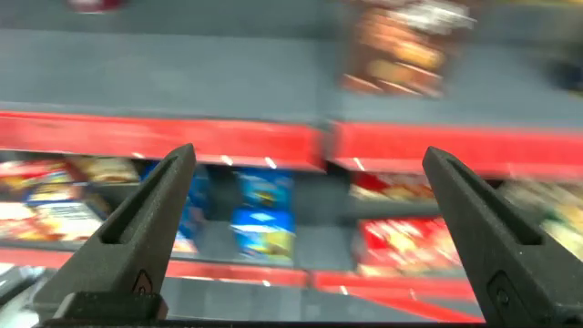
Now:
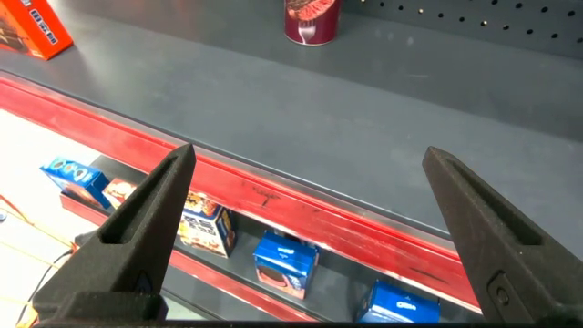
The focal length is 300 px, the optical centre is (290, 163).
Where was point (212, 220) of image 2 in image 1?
[79, 203]
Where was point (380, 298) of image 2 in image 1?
[240, 218]
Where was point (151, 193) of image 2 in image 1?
on the gripper
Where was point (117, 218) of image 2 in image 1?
on the gripper
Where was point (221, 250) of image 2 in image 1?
hidden
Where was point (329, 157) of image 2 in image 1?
[110, 87]
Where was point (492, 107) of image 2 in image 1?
[256, 26]
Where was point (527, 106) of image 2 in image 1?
[283, 20]
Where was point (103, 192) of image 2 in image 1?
out of view
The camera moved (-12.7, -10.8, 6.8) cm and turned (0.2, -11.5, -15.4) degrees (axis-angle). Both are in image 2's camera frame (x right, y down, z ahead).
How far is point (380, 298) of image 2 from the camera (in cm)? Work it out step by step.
In image 1: (240, 218)
Lens distortion: small
Without the rotation = (240, 218) rotated by (-0.2, 11.5, 15.4) degrees = (287, 211)
Shift in x = 287 - 380 = -93 px
Pixels from centre = 287 - 290 = -3 px
Depth = (focal length * move right - pixels from centre * move ahead) / shift = (300 * (-12.7) - (-3) * 6.8) / (-93) = (-3810 - (-20.4)) / (-93) = -3789.6 / (-93) = 40.7 cm
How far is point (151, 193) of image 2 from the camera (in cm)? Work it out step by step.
In image 1: it moves with the camera, so can't triangulate
Depth by eye ≈ 9.4 cm
